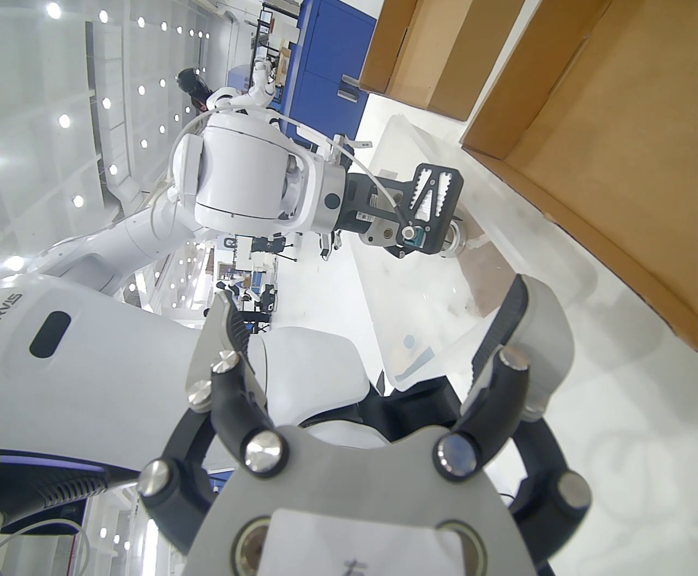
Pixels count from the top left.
Between the spot at <542, 89> and the spot at <603, 168>, the greater distance from the camera belongs to the spot at <542, 89>.
The camera depth at the spot at <630, 428> is 18 centimetres.
The depth of the spot at <473, 265> is 33 centimetres.
Along the camera's viewing axis, the spot at <138, 81> is 447 centimetres out.
The Euclidean distance from the spot at <138, 81> to the spot at <473, 265> measures 704 centimetres.
From where the picture was taken, the spot at <511, 97> is about 25 centimetres away.
Seen from the camera, the spot at <581, 113> lies at a depth of 23 centimetres.
Measured point to point, the spot at <581, 113> and the spot at <542, 89> are 5 centimetres apart.
